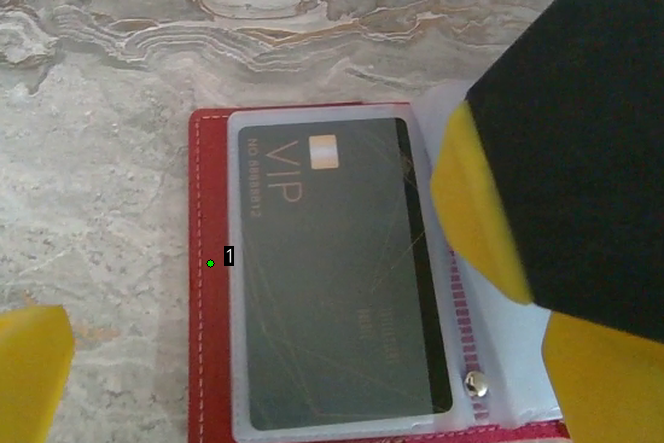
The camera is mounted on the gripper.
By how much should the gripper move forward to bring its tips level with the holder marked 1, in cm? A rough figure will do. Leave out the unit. 5
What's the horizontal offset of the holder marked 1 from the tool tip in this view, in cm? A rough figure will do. 3 to the left
